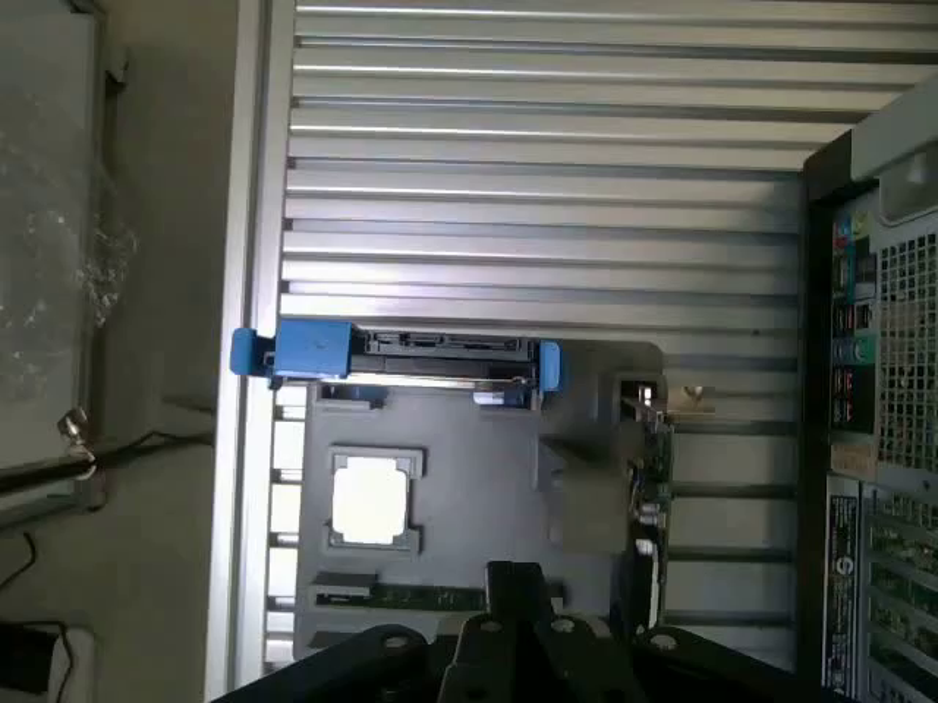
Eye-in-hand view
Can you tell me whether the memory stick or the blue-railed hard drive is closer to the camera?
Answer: The blue-railed hard drive
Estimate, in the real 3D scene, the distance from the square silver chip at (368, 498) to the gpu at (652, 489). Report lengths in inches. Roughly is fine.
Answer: 6 in
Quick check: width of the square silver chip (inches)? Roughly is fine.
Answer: 2 in
